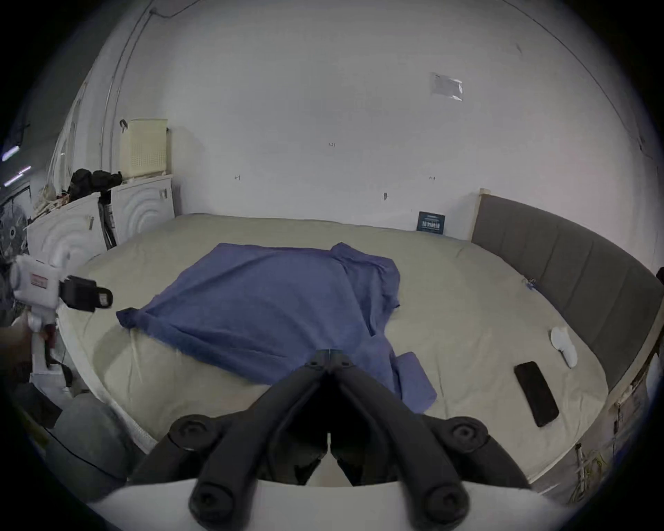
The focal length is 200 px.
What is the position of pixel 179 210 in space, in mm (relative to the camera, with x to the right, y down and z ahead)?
(-1341, -491, 1344)

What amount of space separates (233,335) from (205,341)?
0.183 ft

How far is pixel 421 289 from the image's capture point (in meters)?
0.50

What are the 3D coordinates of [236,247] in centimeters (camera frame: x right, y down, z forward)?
(-34.8, -6.6, 65.7)

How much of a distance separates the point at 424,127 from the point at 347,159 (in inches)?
20.30

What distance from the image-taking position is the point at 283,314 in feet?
1.24

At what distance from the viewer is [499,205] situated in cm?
72.4

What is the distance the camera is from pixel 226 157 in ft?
3.67

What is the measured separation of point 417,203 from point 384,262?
0.70 m

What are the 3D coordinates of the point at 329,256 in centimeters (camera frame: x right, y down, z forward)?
(-0.8, -2.9, 61.4)

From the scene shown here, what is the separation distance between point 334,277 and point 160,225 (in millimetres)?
1283

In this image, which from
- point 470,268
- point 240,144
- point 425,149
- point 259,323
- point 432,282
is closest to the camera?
point 259,323

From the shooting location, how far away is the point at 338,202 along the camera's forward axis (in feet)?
3.81

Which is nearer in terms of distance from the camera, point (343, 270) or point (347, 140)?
point (343, 270)

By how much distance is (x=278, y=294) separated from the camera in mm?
431

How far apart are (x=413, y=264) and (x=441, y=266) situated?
0.11 metres

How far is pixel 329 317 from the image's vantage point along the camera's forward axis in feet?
1.25

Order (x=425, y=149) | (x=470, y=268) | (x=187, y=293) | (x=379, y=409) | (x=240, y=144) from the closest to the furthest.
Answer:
(x=379, y=409)
(x=187, y=293)
(x=470, y=268)
(x=425, y=149)
(x=240, y=144)

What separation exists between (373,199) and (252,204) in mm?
802

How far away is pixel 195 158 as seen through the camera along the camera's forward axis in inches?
44.83

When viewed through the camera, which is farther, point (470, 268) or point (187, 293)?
point (470, 268)

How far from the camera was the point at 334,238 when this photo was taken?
86.6 cm

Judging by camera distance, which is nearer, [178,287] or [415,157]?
[178,287]
